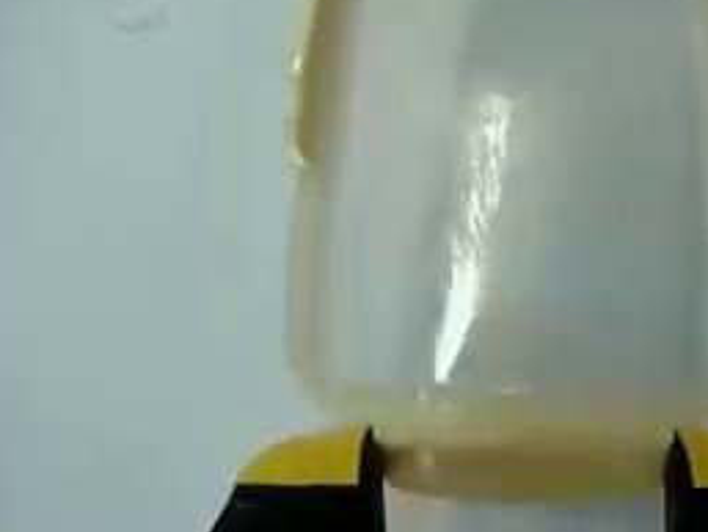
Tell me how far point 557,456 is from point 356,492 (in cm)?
4.4

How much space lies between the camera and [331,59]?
196mm

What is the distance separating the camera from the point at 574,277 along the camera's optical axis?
168 mm

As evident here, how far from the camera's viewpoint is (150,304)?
0.324m

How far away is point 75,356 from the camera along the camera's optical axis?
34.8 cm

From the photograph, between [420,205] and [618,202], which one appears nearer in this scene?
[618,202]

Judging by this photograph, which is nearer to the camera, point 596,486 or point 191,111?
point 596,486

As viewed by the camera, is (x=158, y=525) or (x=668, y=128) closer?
(x=668, y=128)

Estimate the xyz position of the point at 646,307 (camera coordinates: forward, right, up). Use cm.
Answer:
(16.2, 8.7, -1.5)

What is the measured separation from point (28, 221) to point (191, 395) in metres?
0.216

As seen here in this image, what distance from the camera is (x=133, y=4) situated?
404 mm

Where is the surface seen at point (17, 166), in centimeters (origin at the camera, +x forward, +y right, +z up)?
(42.9, -28.9, 6.4)

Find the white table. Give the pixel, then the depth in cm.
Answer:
[89, 186], 37.3 cm

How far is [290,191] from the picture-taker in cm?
29.4

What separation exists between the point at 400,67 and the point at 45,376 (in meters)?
0.325

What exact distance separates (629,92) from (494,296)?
0.258ft

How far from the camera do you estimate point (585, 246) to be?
0.551 ft

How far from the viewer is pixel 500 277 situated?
0.176 meters

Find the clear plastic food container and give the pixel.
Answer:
(530, 103)
